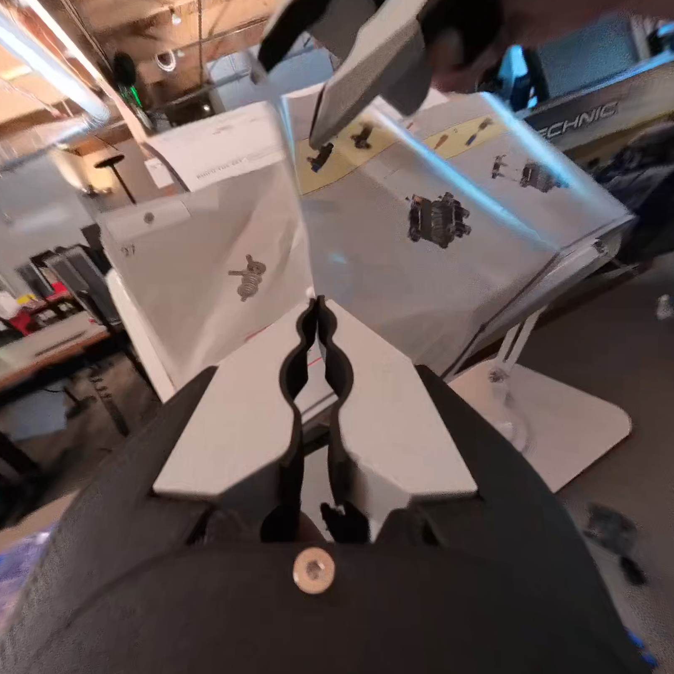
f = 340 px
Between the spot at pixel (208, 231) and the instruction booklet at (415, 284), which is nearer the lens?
Going with the instruction booklet at (415, 284).
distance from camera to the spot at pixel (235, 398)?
8.3 centimetres, roughly.
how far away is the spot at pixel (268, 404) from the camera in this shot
It's roughly 8.2 centimetres from the lens.
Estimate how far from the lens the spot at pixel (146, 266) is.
Close to 22.3 centimetres.
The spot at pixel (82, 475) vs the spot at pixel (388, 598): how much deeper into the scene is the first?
It's 182.9 centimetres farther away.
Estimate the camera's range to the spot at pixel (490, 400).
Maybe 40.5 centimetres.
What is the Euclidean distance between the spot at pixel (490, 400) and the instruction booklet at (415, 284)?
About 25.9 centimetres, straight-line.
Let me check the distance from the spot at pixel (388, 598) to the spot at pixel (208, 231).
They're about 25.0 centimetres apart.
